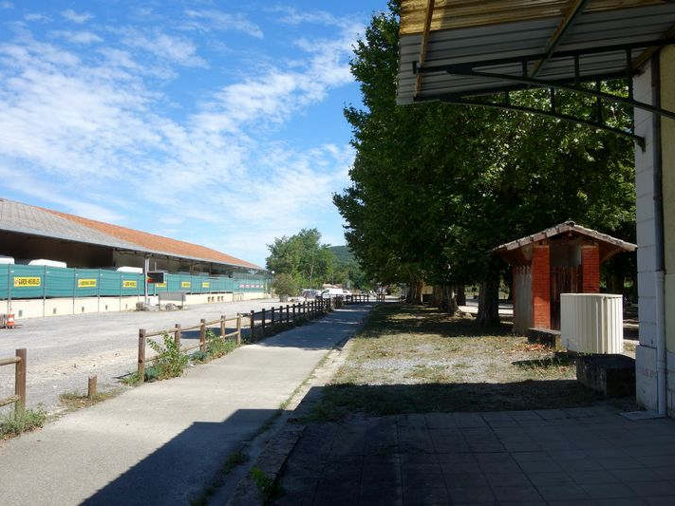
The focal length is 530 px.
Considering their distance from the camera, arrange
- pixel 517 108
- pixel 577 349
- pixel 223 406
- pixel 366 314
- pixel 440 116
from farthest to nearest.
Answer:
pixel 366 314 > pixel 440 116 > pixel 577 349 > pixel 223 406 > pixel 517 108

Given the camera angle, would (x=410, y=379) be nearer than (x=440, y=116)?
Yes

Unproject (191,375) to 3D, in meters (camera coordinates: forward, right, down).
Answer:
(10.83, -2.96, 2.48)

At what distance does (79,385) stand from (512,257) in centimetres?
1236

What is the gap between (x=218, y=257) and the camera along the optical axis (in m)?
72.5

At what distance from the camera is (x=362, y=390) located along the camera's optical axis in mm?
8017

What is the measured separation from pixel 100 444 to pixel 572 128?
14244mm

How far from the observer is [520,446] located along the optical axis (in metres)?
4.72

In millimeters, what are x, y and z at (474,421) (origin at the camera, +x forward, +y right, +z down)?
(5623, 1457, 1800)

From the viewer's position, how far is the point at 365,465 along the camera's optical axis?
4.45 metres

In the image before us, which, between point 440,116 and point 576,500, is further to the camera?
point 440,116

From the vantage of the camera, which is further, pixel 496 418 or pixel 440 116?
pixel 440 116

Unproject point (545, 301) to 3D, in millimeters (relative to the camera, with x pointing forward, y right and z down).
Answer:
(14563, 5754, 1340)

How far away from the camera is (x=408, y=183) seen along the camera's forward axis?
18.5 meters

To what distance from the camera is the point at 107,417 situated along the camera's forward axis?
24.3ft

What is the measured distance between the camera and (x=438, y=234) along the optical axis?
1712 cm

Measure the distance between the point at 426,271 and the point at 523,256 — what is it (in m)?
5.60

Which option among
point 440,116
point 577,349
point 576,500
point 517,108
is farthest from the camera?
point 440,116

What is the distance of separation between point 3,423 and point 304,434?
4.01 m

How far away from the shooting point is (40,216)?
1424 inches

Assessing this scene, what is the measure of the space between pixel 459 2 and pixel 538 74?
2264 millimetres

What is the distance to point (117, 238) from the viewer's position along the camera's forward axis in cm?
4341

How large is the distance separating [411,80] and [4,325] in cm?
2275
